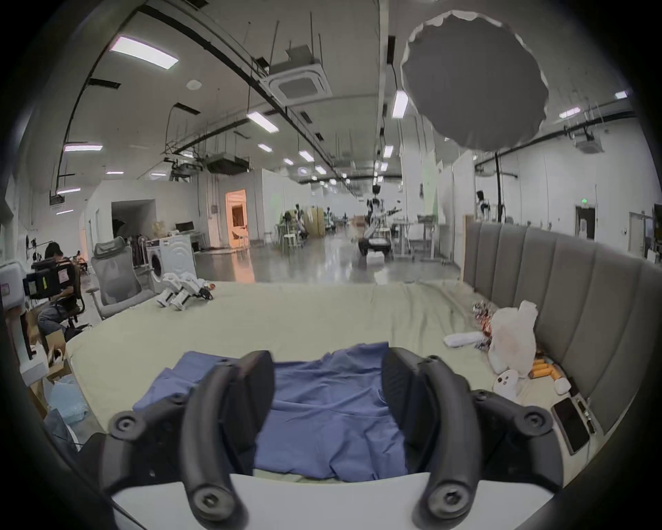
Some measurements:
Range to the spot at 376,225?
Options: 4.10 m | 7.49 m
4.10 m
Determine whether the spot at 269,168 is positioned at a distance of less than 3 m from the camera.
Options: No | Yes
No
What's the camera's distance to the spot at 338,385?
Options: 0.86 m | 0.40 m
0.40 m
